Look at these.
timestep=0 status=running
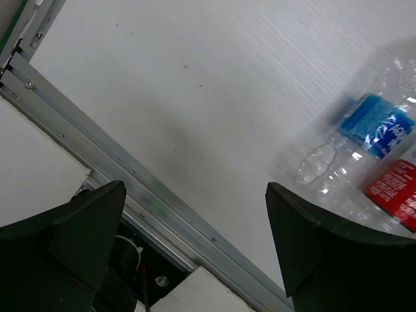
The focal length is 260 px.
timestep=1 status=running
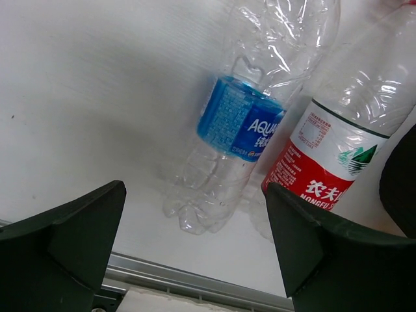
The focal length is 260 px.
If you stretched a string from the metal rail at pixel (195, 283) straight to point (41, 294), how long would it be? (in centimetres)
31.0 centimeters
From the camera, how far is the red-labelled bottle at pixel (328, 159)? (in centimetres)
18.6 centimeters
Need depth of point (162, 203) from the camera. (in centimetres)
27.3 centimeters
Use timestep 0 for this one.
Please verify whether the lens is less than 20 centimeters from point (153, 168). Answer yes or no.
no
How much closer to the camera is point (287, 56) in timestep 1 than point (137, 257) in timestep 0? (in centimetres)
16.1 centimeters
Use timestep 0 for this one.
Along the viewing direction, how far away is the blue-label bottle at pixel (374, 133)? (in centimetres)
23.9 centimeters
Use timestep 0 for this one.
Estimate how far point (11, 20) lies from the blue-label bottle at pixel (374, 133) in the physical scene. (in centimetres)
43.5 centimeters
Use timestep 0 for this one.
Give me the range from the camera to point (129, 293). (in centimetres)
28.1 centimeters
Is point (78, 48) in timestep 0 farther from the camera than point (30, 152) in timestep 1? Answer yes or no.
yes
